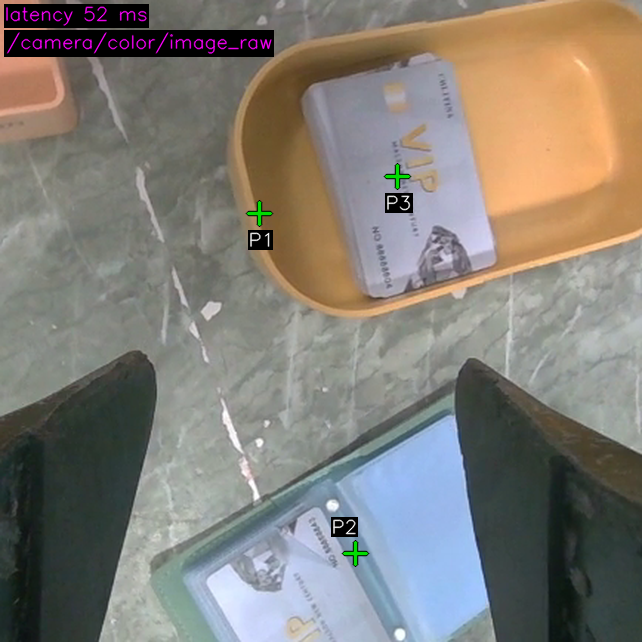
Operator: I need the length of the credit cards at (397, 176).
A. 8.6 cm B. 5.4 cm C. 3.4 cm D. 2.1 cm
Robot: A
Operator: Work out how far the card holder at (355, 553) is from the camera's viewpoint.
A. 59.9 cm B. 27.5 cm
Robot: B
